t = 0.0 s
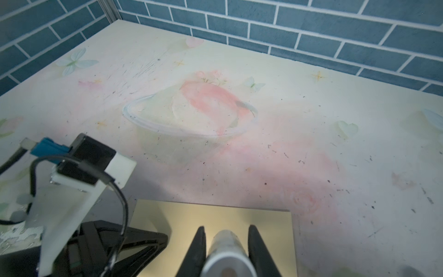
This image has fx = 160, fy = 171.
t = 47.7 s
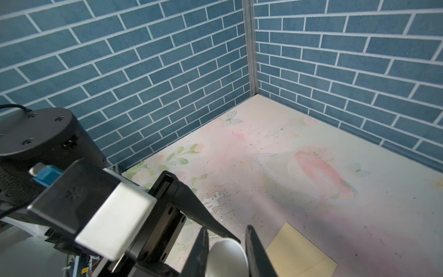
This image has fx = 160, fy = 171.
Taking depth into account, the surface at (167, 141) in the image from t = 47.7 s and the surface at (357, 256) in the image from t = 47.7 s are 70.5 centimeters apart.
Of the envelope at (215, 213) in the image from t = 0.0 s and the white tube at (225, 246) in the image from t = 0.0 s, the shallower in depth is the white tube.
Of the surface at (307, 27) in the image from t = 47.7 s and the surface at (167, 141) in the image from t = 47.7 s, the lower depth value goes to the surface at (307, 27) in the image from t = 47.7 s.
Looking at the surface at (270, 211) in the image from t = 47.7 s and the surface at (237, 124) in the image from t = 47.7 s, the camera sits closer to the surface at (270, 211) in the image from t = 47.7 s.
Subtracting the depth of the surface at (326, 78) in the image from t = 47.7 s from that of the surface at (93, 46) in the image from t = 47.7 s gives -7.4 centimeters.
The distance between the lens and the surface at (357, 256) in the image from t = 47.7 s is 30.6 centimeters.
